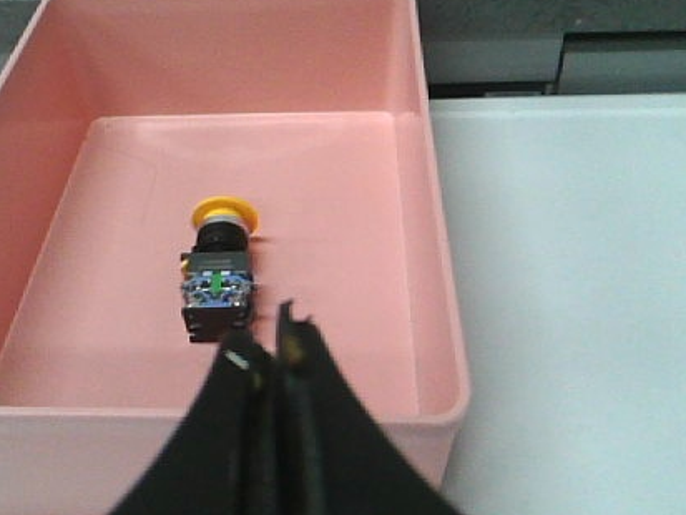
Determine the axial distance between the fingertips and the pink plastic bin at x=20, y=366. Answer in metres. 0.271 m
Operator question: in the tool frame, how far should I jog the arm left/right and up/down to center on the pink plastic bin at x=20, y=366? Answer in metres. left by 0.130 m, down by 0.179 m
